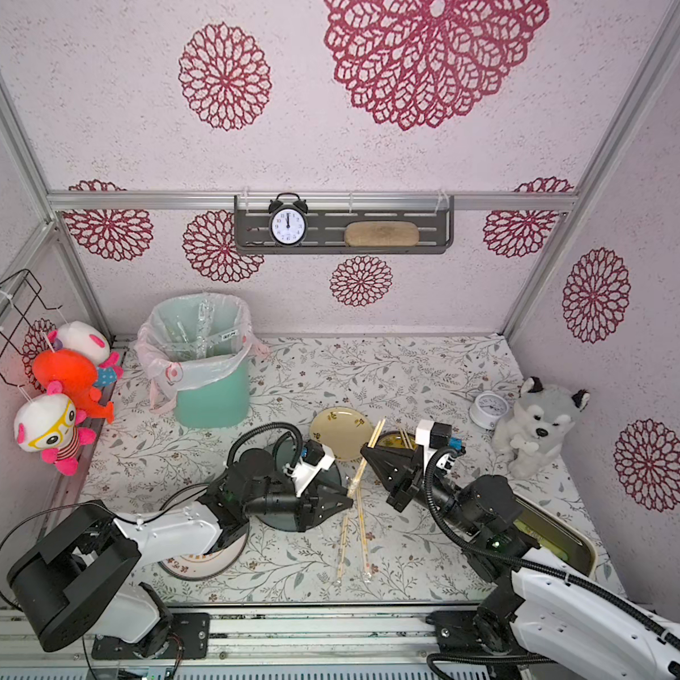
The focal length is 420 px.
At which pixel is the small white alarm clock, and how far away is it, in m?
(489, 407), 1.034 m
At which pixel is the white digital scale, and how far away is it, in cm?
(521, 507), 56.5 cm
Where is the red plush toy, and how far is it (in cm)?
(76, 373), 92.4 cm
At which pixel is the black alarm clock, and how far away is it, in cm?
(288, 225), 91.5 cm
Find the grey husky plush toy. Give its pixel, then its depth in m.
(535, 431), 0.855 m
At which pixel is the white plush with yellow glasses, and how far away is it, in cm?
(50, 425), 81.1 cm
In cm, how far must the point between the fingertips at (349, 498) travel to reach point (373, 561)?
18.5
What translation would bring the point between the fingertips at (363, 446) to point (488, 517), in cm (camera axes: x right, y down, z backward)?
15.0, 7.7, 11.6
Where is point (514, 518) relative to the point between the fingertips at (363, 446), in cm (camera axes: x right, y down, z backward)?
17.5, 7.3, 13.5
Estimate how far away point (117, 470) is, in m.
0.97
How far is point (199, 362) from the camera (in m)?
0.83
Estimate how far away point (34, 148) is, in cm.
87.3
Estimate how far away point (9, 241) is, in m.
0.85
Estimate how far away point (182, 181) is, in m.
0.93
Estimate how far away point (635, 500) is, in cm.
83.1
